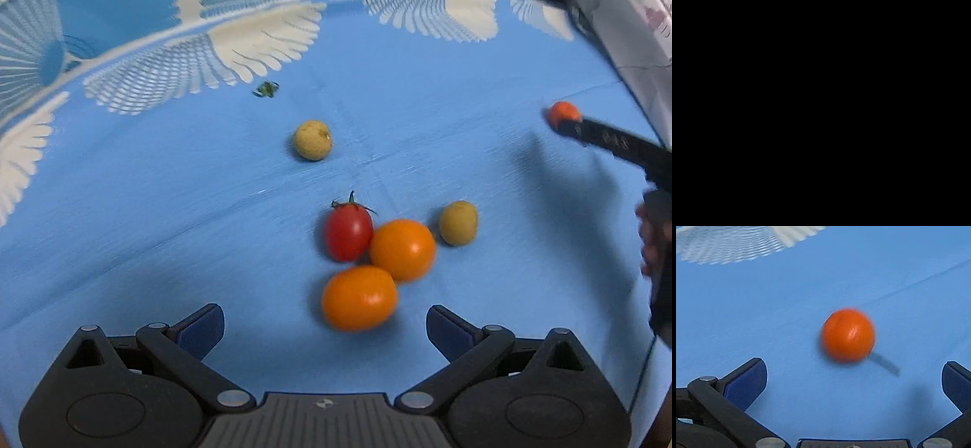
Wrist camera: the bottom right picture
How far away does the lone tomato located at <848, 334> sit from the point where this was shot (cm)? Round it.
It's about 18 cm away.
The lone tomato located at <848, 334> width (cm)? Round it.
Best guess: 4 cm.
